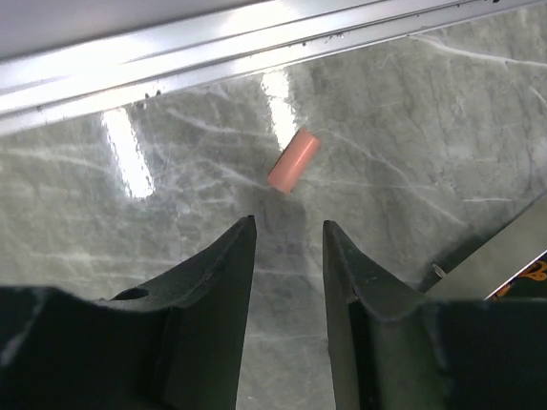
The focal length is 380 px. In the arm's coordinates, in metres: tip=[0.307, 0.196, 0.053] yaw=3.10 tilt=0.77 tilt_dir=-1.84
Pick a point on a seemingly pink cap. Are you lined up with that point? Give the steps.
Seemingly pink cap: pixel (293, 160)
Where the gripper would land if lowered vertically: (275, 208)
Error right in the image ≈ 0.008 m
Error up in the image ≈ 0.024 m
Image right, in the arm's axes = (cos(yaw), sin(yaw)) = (cos(3.10), sin(3.10)) = (-0.999, 0.042)
Image up, in the arm's axes = (-sin(yaw), cos(yaw)) = (-0.042, -0.999)
Move = error right * image right + error up * image up = 0.008 * (-0.999, 0.042) + 0.024 * (-0.042, -0.999) = (-0.009, -0.024) m
Target = tip + move = (0.307, 0.196) + (-0.009, -0.024) = (0.298, 0.172) m
Distance to move = sqrt((-0.009)^2 + (-0.024)^2) = 0.026 m
Lined up (within 0.02 m)? 0.026 >= 0.02, so no
